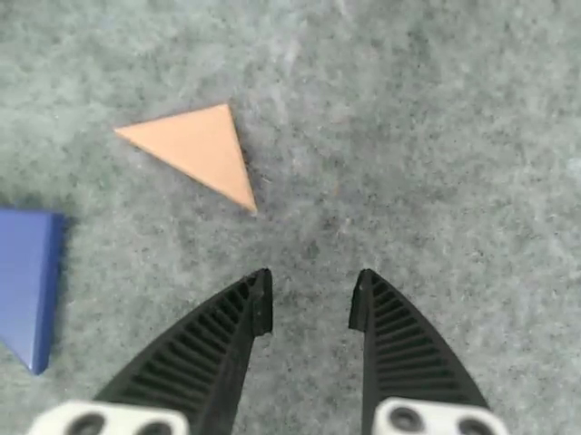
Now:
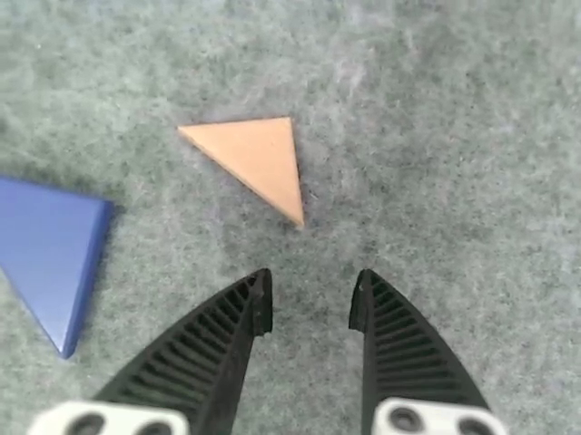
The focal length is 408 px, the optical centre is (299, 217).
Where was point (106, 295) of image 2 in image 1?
[71, 308]
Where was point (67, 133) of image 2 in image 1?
[10, 152]
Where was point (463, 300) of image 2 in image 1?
[435, 264]
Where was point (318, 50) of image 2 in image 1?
[250, 31]
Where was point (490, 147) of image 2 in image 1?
[443, 104]
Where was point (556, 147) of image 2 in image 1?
[513, 94]
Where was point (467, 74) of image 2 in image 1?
[409, 33]
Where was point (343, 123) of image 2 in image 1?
[286, 102]
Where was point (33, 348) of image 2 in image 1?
[7, 369]
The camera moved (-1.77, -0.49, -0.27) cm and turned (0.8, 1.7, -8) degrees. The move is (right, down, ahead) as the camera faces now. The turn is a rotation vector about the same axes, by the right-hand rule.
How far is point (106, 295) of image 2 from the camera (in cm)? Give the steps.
Match in image 1: (71, 308)
Lens distortion: small
Without the rotation = (71, 308) rotated by (-0.8, -1.7, 8) degrees = (43, 281)
Parallax in x = 43 - 106 = -63 px
Pixels from centre = 43 - 299 = -256 px
Depth = (focal length * move right - pixels from centre * move ahead) / parallax = (408 * (-1.77) - (-256) * (-0.27)) / (-63) = (-722.16 - 69.12) / (-63) = -791.28 / (-63) = 12.6 cm
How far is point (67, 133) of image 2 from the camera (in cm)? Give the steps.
Match in image 1: (10, 152)
Lens distortion: small
Without the rotation = (10, 152) rotated by (-0.8, -1.7, 8) degrees = (4, 115)
Parallax in x = 4 - 67 = -63 px
Pixels from centre = 4 - 299 = -295 px
Depth = (focal length * move right - pixels from centre * move ahead) / parallax = (408 * (-1.77) - (-295) * (-0.27)) / (-63) = (-722.16 - 79.65) / (-63) = -801.81 / (-63) = 12.7 cm
